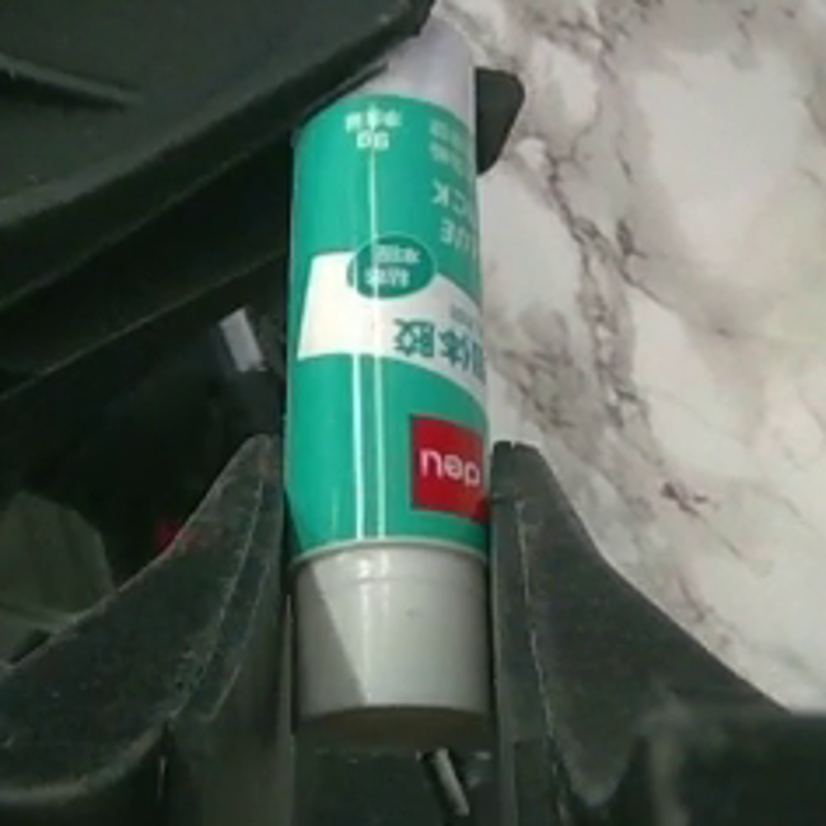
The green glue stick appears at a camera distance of 124 millimeters.
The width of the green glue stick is 18 millimeters.
